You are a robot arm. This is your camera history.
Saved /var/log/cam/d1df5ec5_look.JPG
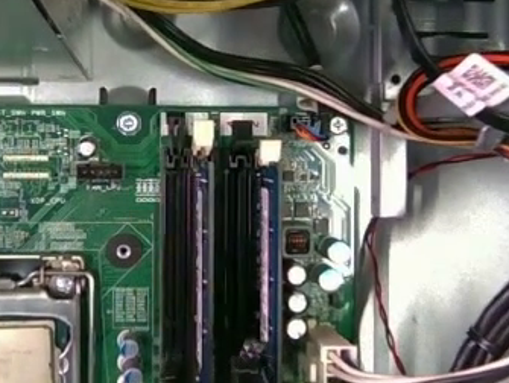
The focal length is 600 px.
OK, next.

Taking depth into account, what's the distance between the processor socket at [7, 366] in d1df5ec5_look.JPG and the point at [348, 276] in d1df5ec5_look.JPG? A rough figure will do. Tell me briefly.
Just about 120 millimetres.

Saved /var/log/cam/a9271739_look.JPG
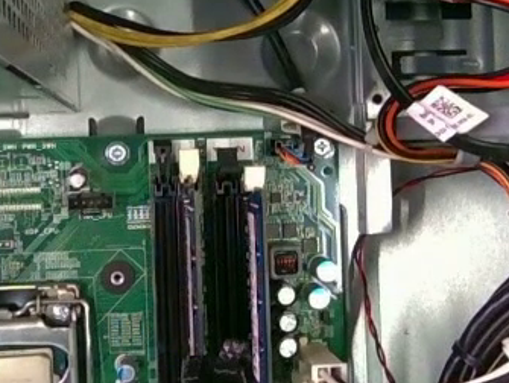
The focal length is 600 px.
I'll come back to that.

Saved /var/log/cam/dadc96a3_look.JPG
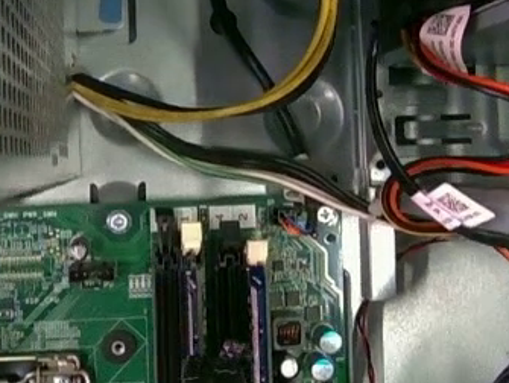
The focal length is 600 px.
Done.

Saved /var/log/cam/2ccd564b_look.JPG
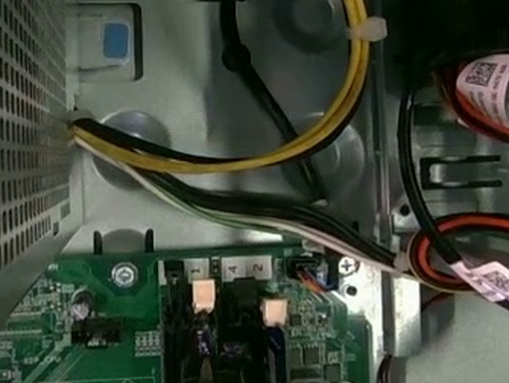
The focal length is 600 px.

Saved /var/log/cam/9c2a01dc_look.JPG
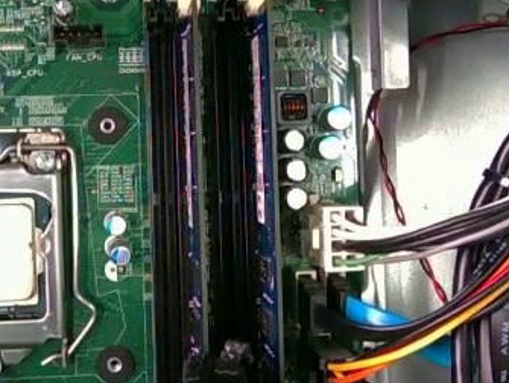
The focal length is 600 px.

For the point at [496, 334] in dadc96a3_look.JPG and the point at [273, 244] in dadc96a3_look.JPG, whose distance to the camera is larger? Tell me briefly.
I'd go with the point at [496, 334] in dadc96a3_look.JPG.

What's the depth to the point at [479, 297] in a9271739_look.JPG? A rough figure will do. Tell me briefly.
Roughly 258 millimetres.

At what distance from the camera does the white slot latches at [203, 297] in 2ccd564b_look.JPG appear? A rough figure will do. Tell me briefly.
184 millimetres from the camera.

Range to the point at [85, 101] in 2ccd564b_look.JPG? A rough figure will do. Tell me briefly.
Close to 200 millimetres.

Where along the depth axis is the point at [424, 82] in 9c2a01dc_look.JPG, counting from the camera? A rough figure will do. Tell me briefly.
Roughly 225 millimetres from the viewpoint.

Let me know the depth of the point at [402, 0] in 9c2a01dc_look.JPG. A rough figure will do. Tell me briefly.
Maybe 208 millimetres.

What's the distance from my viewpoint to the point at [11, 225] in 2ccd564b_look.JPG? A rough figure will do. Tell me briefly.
Roughly 82 millimetres.

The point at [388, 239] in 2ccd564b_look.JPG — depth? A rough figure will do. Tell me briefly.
217 millimetres or so.

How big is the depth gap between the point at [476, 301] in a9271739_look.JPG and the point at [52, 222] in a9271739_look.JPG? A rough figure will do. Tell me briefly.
That's about 53 millimetres.

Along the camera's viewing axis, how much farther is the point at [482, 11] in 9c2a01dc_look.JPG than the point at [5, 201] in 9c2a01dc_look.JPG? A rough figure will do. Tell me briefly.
49 millimetres, approximately.

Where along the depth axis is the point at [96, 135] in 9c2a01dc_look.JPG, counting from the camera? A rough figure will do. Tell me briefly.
I'd estimate 186 millimetres.

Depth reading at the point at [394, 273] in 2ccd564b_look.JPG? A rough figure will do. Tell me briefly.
It's 200 millimetres away.

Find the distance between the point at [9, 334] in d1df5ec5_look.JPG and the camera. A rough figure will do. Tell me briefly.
Around 193 millimetres.

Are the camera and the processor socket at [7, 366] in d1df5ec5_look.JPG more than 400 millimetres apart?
No.

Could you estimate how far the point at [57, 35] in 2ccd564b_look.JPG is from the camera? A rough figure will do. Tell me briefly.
Looks like 141 millimetres.

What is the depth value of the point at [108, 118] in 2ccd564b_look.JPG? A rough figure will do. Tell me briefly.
Roughly 202 millimetres.

